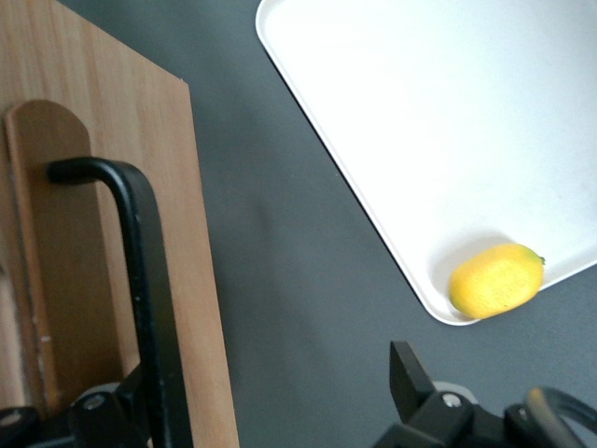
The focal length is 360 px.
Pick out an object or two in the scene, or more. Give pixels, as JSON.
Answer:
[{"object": "black wire handle", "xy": [140, 281]}]

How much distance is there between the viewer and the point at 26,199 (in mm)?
116

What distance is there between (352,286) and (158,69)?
26.5 centimetres

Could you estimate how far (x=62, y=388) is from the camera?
116 mm

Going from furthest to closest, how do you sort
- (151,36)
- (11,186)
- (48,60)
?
(151,36)
(48,60)
(11,186)

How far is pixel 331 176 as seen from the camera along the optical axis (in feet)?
1.22

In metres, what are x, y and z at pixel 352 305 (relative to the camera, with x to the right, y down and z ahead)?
(0.052, 0.085, 0.378)

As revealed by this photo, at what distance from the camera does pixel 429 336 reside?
0.36 meters

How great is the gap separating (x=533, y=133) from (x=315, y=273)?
0.25 m

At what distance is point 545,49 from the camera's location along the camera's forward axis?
318 millimetres

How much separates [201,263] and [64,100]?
11.4 centimetres

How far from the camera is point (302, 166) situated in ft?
1.24

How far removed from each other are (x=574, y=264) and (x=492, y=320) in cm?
8.7

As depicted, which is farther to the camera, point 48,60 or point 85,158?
point 48,60

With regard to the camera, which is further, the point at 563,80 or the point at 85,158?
the point at 563,80

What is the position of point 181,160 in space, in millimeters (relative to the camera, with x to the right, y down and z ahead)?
(-76, -40, 223)

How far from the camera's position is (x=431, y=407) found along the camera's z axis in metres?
0.09

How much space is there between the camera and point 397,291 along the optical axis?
0.37 m
